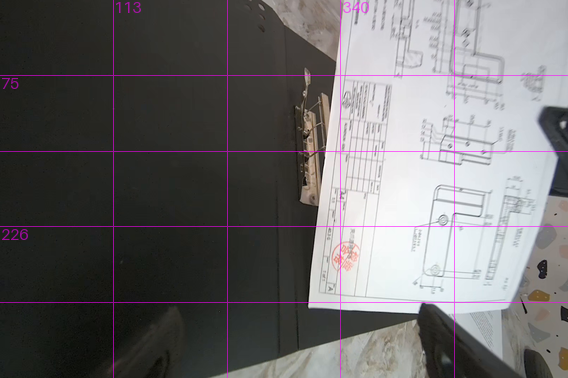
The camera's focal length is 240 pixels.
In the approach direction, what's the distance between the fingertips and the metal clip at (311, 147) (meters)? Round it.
0.17 meters
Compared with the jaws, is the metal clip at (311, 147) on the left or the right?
right
